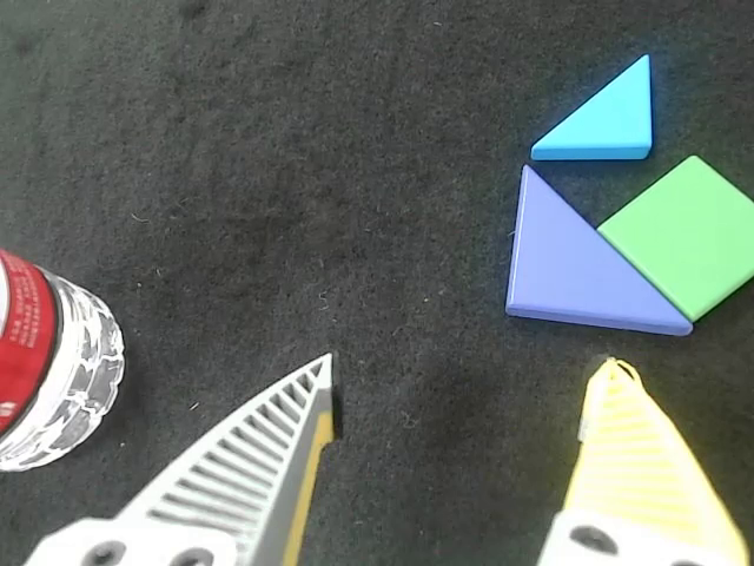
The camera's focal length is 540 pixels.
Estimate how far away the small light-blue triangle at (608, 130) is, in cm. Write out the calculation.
Real span ~ 2.3 cm
Opposite edges: (585, 101), (633, 160)
Apparent span = sqrt((633 - 585)**2 + (160 - 101)**2) = 76 px
Distance = focal length * real span / apparent span = 540 * 2.3 / 76 = 16.3 cm
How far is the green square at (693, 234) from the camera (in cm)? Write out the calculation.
Real span ~ 3.4 cm
Opposite edges: (646, 189), (744, 283)
Apparent span = sqrt((744 - 646)**2 + (283 - 189)**2) = 136 px
Distance = focal length * real span / apparent span = 540 * 3.4 / 136 = 13.5 cm
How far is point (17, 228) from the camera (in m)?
0.21
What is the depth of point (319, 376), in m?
0.12
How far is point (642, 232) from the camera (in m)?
0.15
